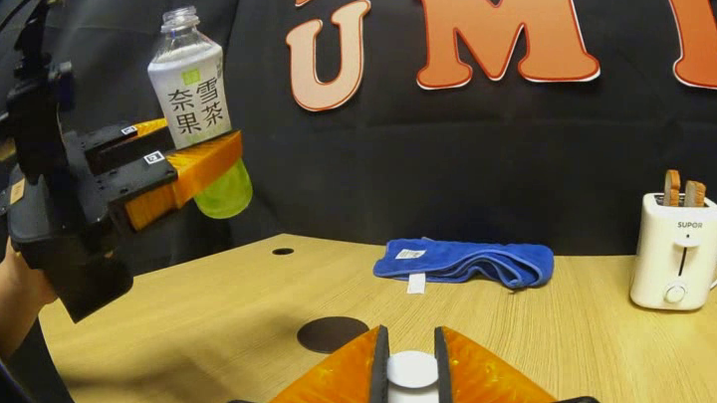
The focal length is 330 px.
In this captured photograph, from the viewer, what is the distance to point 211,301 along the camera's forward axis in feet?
1.531

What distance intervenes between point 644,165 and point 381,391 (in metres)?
0.533

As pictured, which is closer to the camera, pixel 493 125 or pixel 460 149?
pixel 493 125

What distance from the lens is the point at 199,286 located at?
535 mm

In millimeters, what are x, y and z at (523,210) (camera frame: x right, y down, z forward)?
(289, 20, 504)

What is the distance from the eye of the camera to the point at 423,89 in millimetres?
553

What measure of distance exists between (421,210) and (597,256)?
36.3 cm

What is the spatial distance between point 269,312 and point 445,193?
39.2 cm

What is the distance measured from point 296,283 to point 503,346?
367 mm

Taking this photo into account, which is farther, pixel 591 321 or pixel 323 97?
pixel 323 97

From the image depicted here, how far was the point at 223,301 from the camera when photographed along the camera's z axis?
46.9 cm

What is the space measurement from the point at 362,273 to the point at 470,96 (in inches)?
16.19

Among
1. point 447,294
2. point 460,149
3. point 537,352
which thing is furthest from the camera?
point 460,149

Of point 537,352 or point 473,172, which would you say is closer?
point 537,352

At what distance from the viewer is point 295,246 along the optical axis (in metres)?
0.769

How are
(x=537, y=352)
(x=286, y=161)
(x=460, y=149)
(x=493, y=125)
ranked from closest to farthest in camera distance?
(x=537, y=352) → (x=493, y=125) → (x=460, y=149) → (x=286, y=161)

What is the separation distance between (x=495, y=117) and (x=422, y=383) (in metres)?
0.502

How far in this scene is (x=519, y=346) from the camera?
274 millimetres

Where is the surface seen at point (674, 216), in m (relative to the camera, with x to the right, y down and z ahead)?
(0.339, 0.024, 0.214)

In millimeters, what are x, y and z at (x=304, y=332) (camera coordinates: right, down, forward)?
(-74, 187, 367)

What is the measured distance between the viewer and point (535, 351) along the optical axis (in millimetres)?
258

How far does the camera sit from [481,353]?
0.113 meters

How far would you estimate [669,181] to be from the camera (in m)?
0.267
